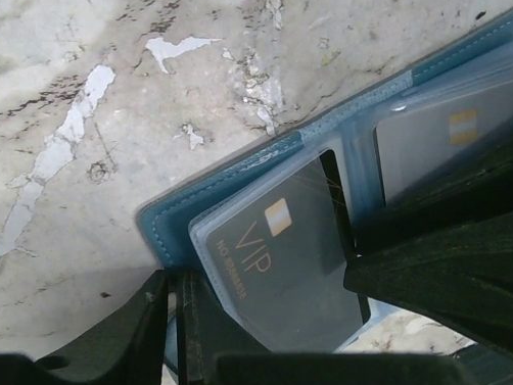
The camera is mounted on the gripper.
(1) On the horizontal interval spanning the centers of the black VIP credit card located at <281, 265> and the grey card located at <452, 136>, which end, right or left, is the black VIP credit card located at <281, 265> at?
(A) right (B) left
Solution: B
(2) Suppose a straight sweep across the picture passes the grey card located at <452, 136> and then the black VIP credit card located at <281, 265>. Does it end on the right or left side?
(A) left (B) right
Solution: A
